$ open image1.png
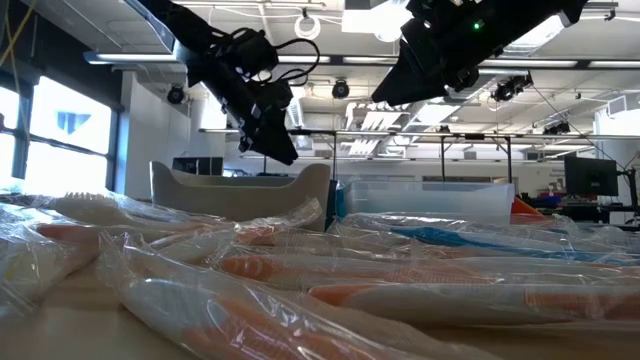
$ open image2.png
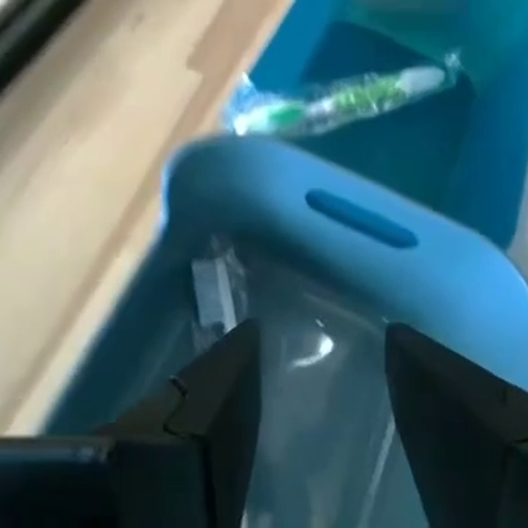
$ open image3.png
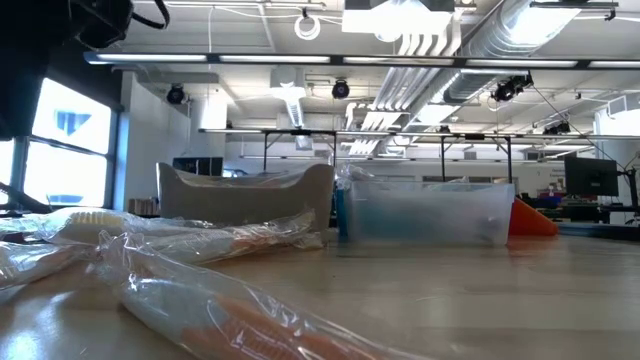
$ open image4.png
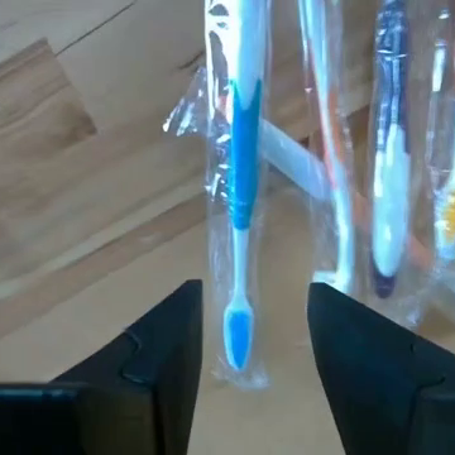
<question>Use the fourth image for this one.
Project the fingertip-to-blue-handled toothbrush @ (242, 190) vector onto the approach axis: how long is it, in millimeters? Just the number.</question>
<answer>69</answer>
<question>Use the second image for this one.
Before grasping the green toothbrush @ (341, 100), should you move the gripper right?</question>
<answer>yep</answer>
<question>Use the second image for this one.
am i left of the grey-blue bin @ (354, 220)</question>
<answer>yep</answer>
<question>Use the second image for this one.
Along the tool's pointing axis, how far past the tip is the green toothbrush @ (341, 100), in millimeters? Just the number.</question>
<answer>142</answer>
